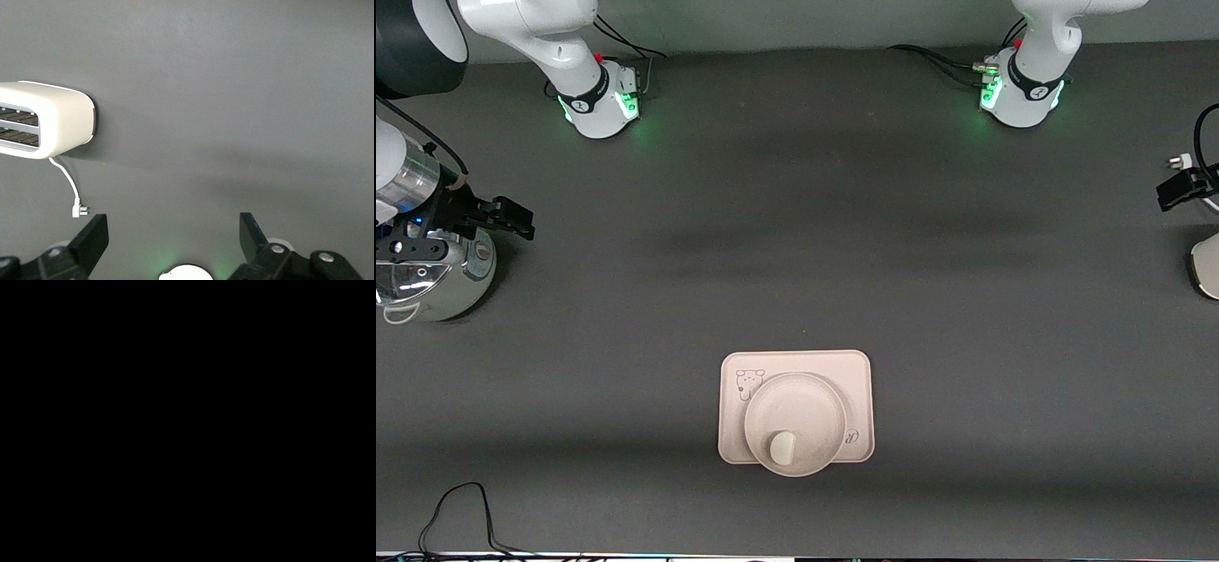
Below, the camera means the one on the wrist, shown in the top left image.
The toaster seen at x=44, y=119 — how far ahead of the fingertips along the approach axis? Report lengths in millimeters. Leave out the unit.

257

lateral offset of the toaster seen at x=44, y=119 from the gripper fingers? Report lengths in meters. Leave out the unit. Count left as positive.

+0.257

